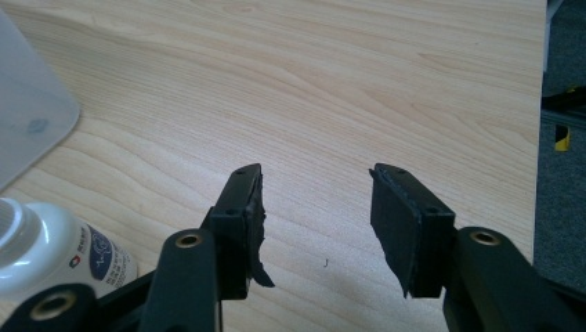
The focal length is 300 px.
The distance from the camera to the point at (401,134) comes out to 7.1 inches.
Between the point at (266,195) and the point at (58,235), the one more in the foreground is the point at (58,235).
Of the point at (172,67) and the point at (284,264), the lower depth value goes to the point at (284,264).
Seen from the camera, the point at (296,300) lies at a depth of 5.1 inches.
The distance from the camera to the point at (487,217) comes out to 5.8 inches.
